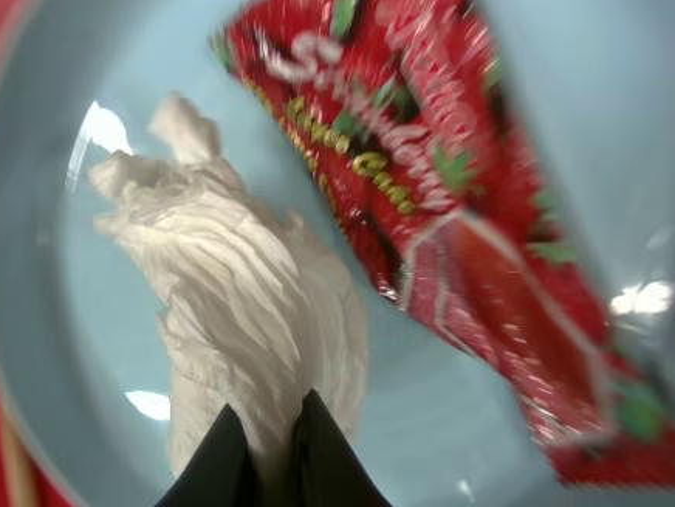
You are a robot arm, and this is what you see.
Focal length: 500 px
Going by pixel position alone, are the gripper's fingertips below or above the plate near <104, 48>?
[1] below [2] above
[1] below
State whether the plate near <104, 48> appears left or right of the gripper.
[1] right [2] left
[2] left
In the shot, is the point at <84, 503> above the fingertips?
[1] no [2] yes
[1] no
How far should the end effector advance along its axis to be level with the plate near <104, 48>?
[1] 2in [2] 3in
[1] 2in
